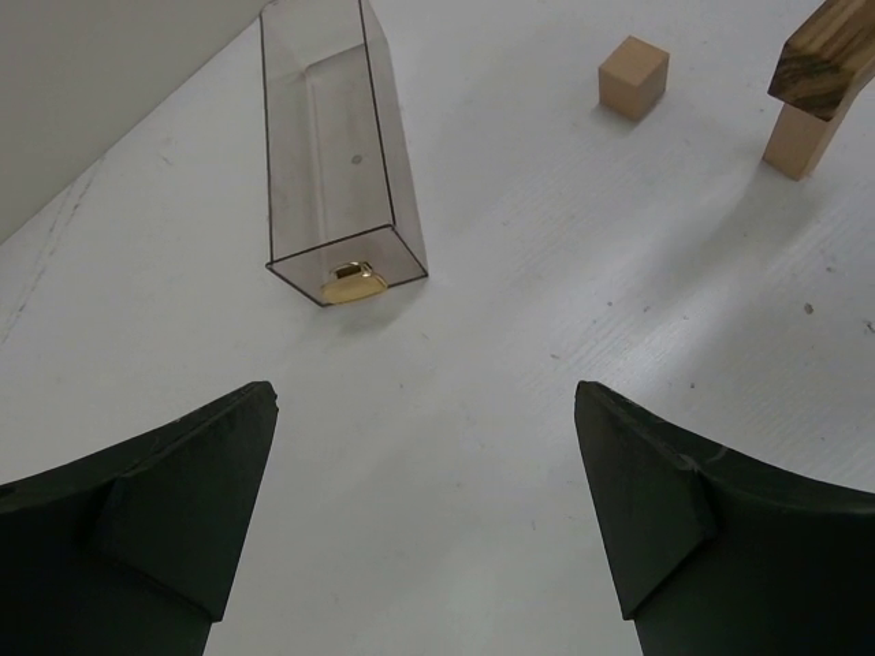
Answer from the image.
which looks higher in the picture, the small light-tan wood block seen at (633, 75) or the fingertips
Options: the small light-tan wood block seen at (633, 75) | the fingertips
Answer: the small light-tan wood block seen at (633, 75)
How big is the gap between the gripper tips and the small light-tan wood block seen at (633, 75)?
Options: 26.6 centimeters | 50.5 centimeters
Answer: 26.6 centimeters
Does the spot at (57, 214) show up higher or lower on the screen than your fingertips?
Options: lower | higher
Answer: higher
